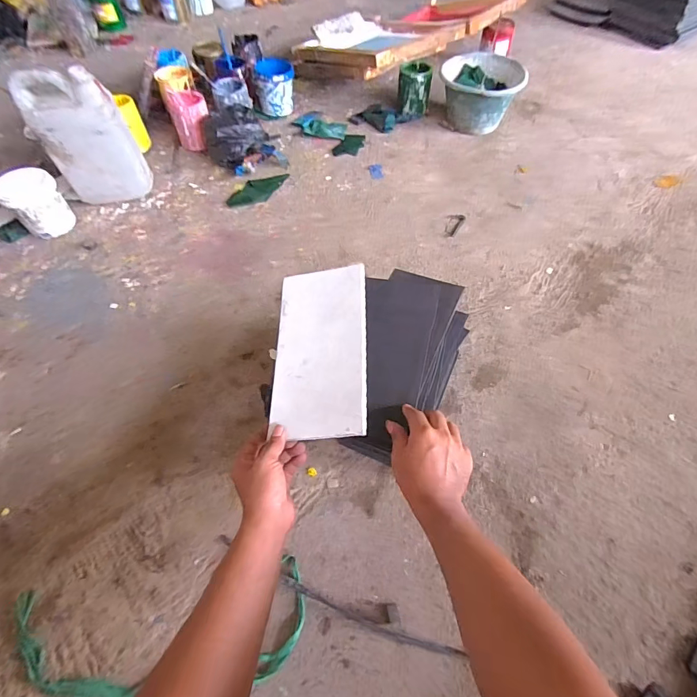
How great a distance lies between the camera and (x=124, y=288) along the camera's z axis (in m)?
0.945

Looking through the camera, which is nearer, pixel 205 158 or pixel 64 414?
pixel 64 414

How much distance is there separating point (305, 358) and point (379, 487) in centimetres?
27.2

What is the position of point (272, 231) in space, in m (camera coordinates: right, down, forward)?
(-0.194, -0.299, 1.030)

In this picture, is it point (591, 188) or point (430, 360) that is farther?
point (591, 188)

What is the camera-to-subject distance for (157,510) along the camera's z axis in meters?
0.705

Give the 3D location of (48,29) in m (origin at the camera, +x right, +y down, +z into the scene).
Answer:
(-1.136, -1.209, 1.531)

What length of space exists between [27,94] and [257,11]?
50.42 inches

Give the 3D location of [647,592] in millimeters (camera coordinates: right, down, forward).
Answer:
(446, 364, 606)

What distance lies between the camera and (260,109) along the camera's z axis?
1.291 meters

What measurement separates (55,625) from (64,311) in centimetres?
60.7

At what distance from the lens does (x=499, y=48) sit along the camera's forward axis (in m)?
1.357

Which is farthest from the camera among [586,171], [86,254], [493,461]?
[586,171]

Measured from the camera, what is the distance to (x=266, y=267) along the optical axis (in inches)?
38.39

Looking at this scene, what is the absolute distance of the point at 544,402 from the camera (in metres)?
0.778

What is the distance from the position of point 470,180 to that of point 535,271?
37.0 cm

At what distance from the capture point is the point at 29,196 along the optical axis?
0.960m

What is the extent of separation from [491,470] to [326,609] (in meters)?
0.348

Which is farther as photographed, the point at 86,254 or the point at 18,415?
the point at 86,254

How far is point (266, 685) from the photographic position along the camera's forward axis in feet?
1.892

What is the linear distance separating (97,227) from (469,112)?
1.084 m

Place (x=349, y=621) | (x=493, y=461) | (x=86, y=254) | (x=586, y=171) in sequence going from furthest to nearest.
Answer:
(x=586, y=171), (x=86, y=254), (x=493, y=461), (x=349, y=621)

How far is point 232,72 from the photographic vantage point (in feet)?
3.986
